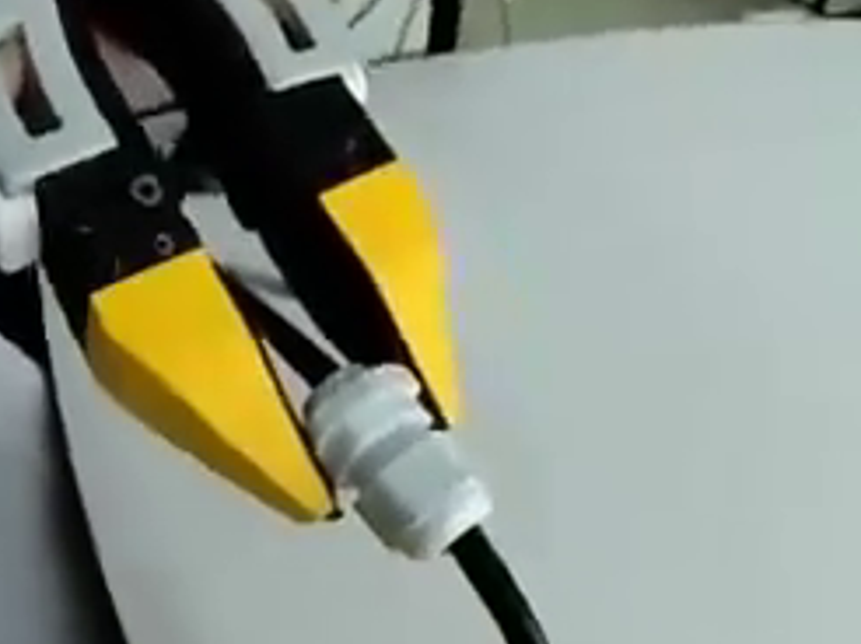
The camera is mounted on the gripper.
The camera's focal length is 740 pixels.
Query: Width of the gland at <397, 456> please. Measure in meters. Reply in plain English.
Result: The gland at <397, 456> measures 0.019 m across.
